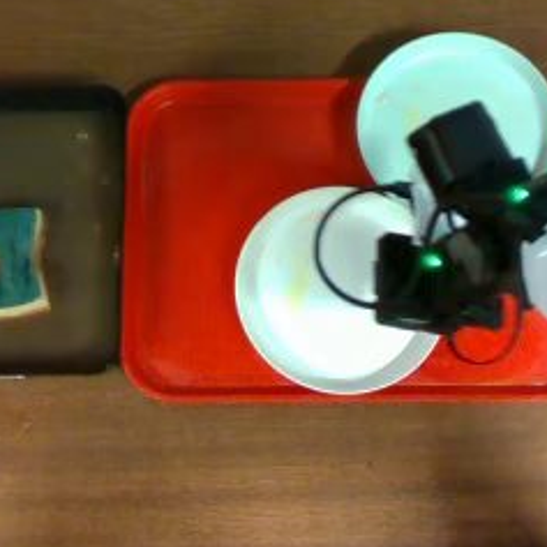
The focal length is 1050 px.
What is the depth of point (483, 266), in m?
0.63
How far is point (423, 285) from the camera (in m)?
0.77
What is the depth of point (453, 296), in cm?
74.6
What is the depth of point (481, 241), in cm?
63.3
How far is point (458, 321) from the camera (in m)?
0.78
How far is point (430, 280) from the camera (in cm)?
76.2
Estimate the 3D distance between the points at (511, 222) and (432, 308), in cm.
17.5
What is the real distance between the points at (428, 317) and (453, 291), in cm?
4.3
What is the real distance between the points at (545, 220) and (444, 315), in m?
0.18
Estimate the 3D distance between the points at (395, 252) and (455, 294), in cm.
6.4
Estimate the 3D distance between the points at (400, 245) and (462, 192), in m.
0.12
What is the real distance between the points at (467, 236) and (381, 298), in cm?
15.4
